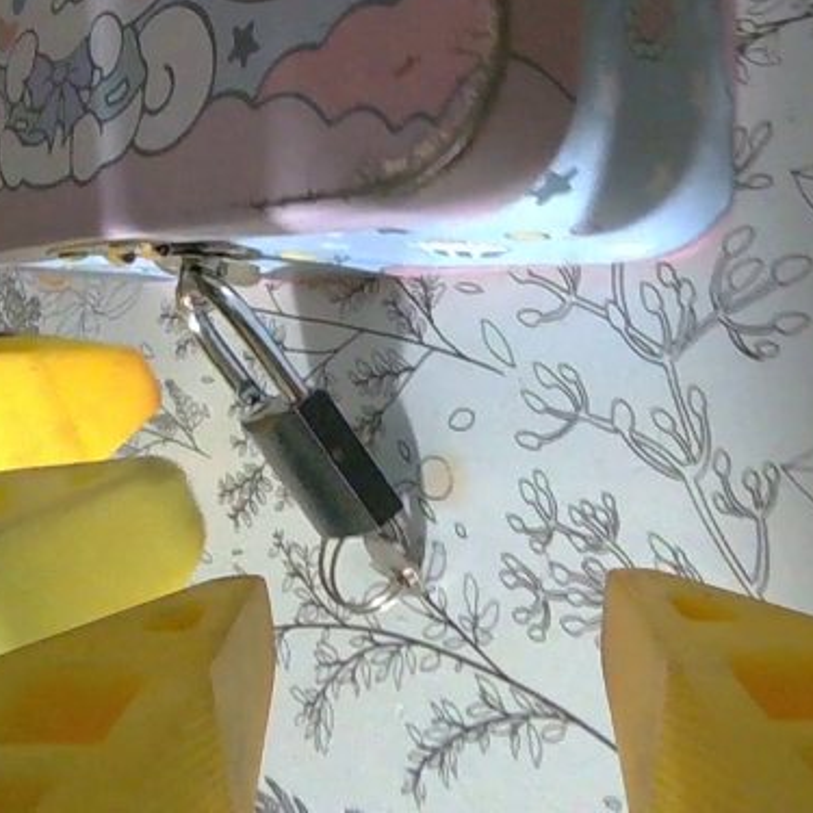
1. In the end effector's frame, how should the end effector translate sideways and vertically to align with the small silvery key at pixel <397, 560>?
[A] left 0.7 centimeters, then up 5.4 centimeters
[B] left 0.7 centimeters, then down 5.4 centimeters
[B] left 0.7 centimeters, then down 5.4 centimeters
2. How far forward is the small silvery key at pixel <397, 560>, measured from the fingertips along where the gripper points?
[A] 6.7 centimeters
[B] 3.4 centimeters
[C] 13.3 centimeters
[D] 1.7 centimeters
[A] 6.7 centimeters
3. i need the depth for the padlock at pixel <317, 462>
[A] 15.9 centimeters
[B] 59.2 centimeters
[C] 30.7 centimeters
[A] 15.9 centimeters
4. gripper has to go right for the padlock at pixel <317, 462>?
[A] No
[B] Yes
[A] No
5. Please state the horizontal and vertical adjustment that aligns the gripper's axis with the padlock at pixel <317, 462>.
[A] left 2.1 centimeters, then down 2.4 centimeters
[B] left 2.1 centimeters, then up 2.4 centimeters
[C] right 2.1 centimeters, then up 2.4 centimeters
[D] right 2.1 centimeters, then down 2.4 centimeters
[A] left 2.1 centimeters, then down 2.4 centimeters
